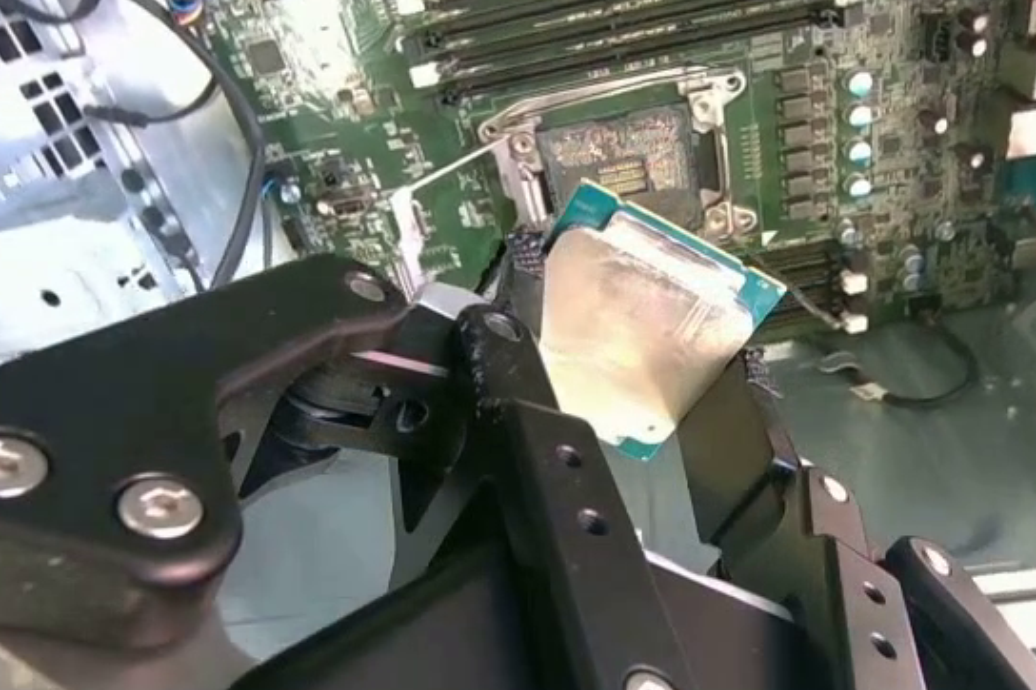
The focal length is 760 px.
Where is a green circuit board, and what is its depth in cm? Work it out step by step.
Location: (379, 40)
Edges: (263, 123), (1012, 123)
Span in the image = 1012 - 263 = 749 px
Actual span ≈ 27.8 cm
Distance = focal length · actual span / span in the image = 760 · 27.8 / 749 = 28.2 cm
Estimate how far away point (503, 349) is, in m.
0.108
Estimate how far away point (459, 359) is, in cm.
10.7
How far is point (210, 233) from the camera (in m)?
0.335
